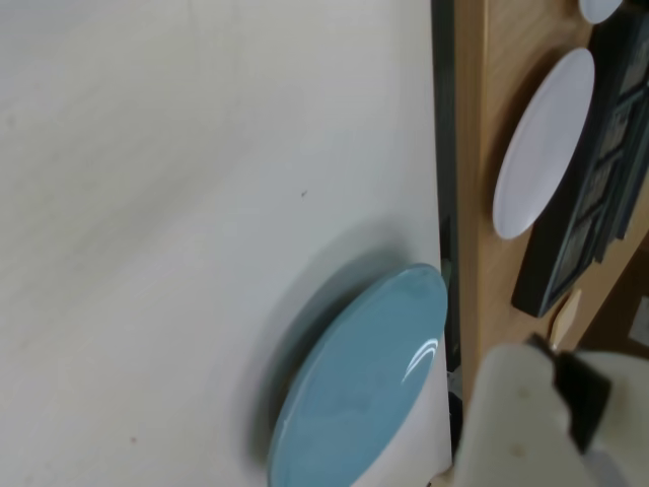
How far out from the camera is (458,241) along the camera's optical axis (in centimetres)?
35.2

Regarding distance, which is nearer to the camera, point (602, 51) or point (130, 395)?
point (130, 395)

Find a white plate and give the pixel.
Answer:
(544, 143)

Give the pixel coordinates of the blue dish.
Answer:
(360,386)

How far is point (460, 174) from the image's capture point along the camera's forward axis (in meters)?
0.314

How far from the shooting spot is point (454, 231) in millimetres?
349

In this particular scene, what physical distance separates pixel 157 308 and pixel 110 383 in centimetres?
2.7

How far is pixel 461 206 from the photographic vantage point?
12.89 inches

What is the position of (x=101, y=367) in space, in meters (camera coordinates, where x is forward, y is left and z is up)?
(0.195, 0.074, -0.038)

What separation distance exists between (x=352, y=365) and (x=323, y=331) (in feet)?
0.065

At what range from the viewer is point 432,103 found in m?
0.278

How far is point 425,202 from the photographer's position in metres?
0.312

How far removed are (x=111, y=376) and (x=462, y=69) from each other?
7.12 inches

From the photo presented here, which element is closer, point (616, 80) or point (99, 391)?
point (99, 391)

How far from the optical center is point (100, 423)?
0.672ft

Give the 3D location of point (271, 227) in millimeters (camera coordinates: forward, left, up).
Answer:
(231, 26, 4)

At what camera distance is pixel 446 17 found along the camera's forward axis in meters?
0.258

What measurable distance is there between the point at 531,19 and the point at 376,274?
0.429 feet
